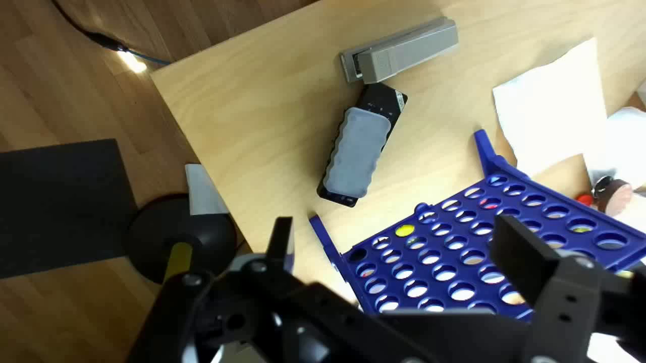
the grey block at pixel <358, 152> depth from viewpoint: 439 mm
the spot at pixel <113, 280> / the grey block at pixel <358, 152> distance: 1185 mm
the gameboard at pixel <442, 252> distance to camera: 415 mm
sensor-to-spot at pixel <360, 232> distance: 537 mm
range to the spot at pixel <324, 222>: 515 mm
